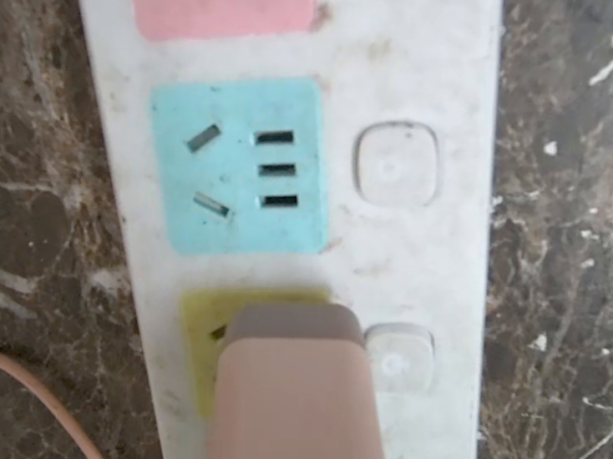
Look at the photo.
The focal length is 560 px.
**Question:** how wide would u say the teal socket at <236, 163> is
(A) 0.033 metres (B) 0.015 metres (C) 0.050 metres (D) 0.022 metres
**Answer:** A

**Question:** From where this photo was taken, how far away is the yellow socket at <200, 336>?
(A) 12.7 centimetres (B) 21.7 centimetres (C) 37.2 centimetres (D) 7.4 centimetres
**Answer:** A

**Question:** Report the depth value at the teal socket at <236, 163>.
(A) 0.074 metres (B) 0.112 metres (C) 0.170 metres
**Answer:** B

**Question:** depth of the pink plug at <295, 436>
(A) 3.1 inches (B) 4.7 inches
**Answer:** A

